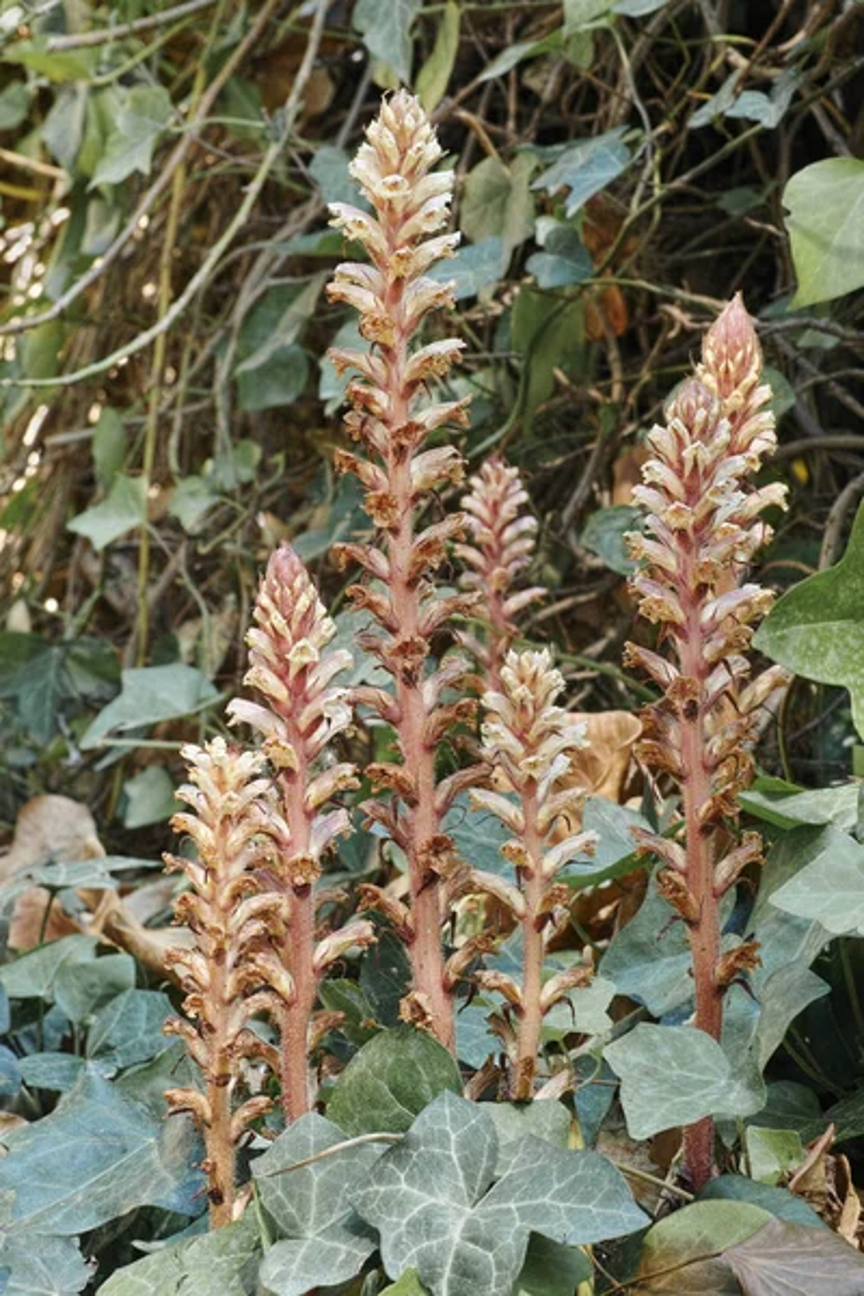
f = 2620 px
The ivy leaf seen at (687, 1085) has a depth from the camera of 862 mm.
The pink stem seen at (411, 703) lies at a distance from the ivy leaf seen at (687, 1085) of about 157 mm.
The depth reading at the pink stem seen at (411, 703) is 885 mm.
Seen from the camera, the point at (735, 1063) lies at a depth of 884 mm.
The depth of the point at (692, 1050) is 870 mm.
